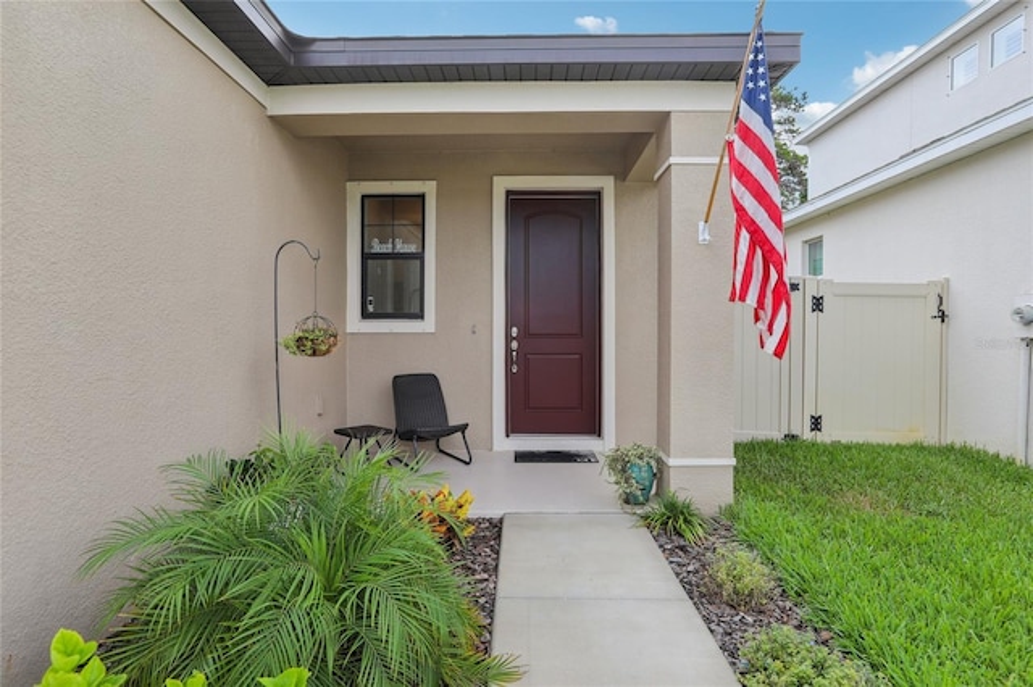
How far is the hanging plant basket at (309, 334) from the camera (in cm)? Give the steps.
Opposite edges: (281, 339), (338, 339)
True span ≈ 36.6 cm
Span in pixels = 338 - 281 = 57 px
Focal length ≈ 540 px
Distance = focal length * true span / span in pixels = 540 * 36.6 / 57 = 346.7 cm
